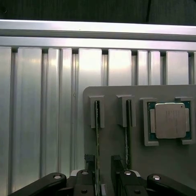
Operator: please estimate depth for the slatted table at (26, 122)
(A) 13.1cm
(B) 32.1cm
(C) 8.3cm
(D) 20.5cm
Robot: D
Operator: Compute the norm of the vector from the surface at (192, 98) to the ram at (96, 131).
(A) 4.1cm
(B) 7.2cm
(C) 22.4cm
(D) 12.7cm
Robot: D
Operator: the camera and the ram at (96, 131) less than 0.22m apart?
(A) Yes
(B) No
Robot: A
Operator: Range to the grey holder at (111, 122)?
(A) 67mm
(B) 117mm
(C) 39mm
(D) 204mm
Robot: D
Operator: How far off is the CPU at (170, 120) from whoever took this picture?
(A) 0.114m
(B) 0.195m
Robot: B
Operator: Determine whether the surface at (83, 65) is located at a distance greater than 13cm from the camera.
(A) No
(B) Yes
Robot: B
